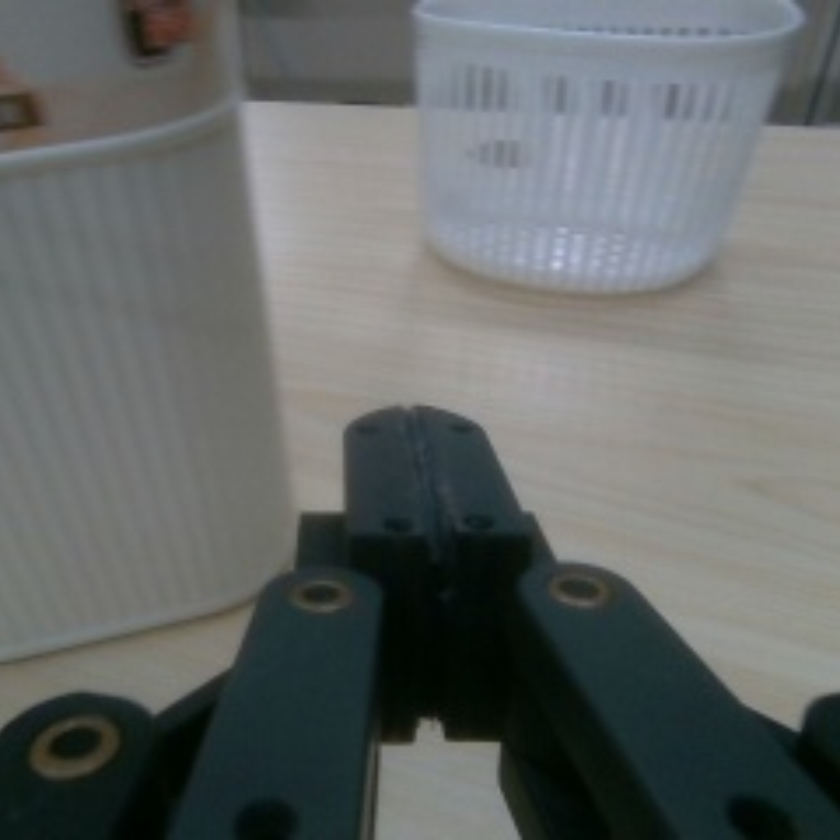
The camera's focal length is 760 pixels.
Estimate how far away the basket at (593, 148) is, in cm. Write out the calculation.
Real size: about 12.0 cm
Edges: (421, 147), (754, 147)
Size in the image = 754 - 421 = 333 px
Distance = focal length * real size / size in the image = 760 * 12.0 / 333 = 27.4 cm
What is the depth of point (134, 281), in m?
0.137
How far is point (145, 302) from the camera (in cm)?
14.0
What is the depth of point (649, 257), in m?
0.288
